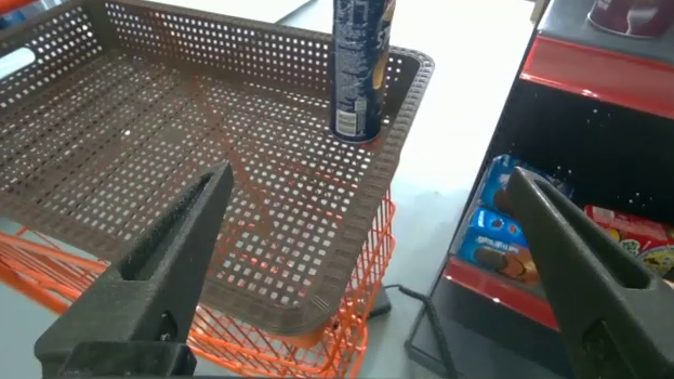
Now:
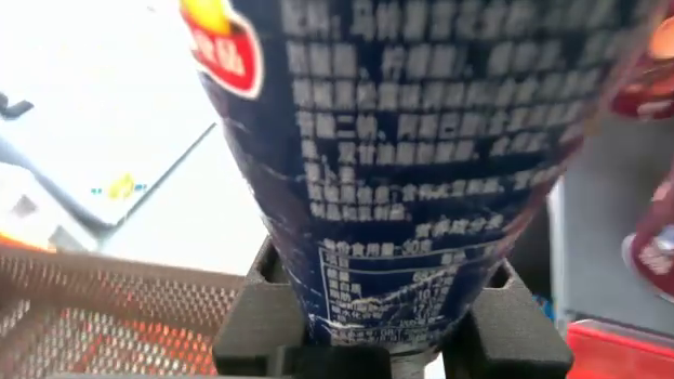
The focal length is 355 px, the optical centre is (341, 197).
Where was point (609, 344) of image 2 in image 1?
[560, 48]
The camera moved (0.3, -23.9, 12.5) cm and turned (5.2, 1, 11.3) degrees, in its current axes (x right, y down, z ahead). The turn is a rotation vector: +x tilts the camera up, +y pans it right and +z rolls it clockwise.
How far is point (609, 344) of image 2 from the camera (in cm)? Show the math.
Match in image 1: (560, 48)
Lens distortion: small
Corrected for the turn = (560, 48) rotated by (-5.2, -1, -11.3) degrees = (515, 49)
Disparity in y = 49 - 344 = -295 px
Pixels from centre = 49 - 197 = -148 px
Depth = (focal length * move down - pixels from centre * move ahead) / disparity = (355 * (-23.9) - (-148) * 12.5) / (-295) = (-8484.5 - (-1850)) / (-295) = -6634.5 / (-295) = 22.5 cm
